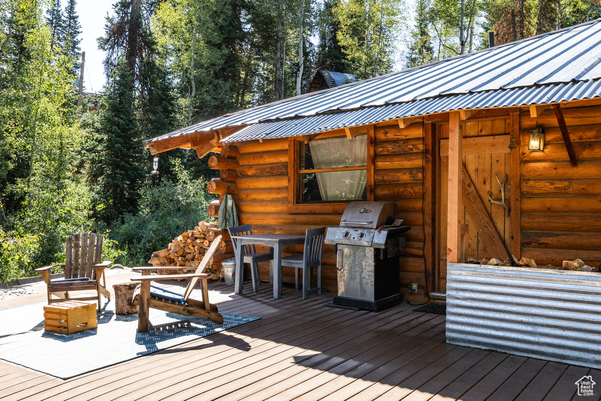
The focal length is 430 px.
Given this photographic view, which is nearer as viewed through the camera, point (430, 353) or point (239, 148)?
point (430, 353)

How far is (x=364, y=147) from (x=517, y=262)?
2.74 m

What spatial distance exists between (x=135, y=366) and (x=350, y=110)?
3.24 metres

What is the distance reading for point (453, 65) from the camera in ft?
18.4

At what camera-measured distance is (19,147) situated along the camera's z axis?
35.7 feet

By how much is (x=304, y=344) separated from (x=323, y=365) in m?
0.51

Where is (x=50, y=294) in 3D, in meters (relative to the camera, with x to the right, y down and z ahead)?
(-2.86, 1.08, 4.91)

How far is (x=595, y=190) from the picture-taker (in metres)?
4.33

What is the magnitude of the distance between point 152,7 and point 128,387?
23448 millimetres

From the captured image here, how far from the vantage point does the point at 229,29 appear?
64.2ft

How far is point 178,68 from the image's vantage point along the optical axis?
1925cm

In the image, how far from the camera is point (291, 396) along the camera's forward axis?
2.78 metres

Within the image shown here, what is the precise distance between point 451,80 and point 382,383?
319 cm

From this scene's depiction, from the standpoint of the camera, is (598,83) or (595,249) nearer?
(598,83)

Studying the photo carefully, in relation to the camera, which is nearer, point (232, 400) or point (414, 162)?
point (232, 400)

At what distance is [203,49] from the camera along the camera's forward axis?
18609 mm

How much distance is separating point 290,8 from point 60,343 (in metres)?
17.8

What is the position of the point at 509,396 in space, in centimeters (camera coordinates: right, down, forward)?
(134, 126, 275)

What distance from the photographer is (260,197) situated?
710cm

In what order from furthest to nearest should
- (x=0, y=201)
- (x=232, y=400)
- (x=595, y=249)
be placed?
1. (x=0, y=201)
2. (x=595, y=249)
3. (x=232, y=400)

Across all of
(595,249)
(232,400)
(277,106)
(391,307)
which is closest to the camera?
(232,400)

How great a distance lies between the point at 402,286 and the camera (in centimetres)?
550

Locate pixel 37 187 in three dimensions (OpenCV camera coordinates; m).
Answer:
(-6.27, -0.31, 10.22)
